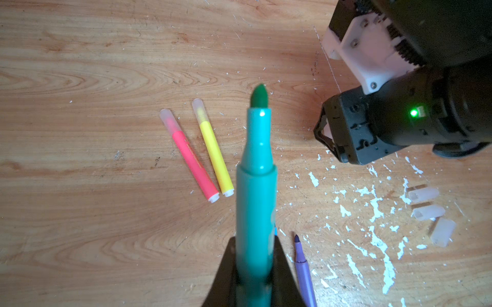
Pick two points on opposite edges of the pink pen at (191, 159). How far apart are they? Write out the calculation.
True size: about 13.6 cm
Edge pixels: (163, 109), (215, 200)
Size in the image = sqrt((215 - 163)^2 + (200 - 109)^2) = 105 px
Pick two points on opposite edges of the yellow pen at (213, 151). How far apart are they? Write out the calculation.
True size: about 13.6 cm
Edge pixels: (196, 98), (229, 196)
Size in the image = sqrt((229 - 196)^2 + (196 - 98)^2) = 103 px
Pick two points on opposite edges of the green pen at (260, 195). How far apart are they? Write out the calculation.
True size: about 1.4 cm
Edge pixels: (236, 194), (276, 196)
Size in the image = sqrt((276 - 236)^2 + (196 - 194)^2) = 40 px
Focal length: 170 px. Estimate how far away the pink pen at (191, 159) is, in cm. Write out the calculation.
Depth = focal length * true size / size in the image = 170 * 13.6 / 105 = 22.0 cm
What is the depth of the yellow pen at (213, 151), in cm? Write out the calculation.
Depth = focal length * true size / size in the image = 170 * 13.6 / 103 = 22.4 cm
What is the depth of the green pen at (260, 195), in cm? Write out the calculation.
Depth = focal length * true size / size in the image = 170 * 1.4 / 40 = 5.9 cm
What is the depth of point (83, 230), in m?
0.191
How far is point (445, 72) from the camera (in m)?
0.107
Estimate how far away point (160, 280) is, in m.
0.186
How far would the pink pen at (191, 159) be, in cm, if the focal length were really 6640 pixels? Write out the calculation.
Depth = focal length * true size / size in the image = 6640 * 13.6 / 105 = 860.0 cm
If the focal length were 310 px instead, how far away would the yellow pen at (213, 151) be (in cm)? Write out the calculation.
Depth = focal length * true size / size in the image = 310 * 13.6 / 103 = 40.9 cm
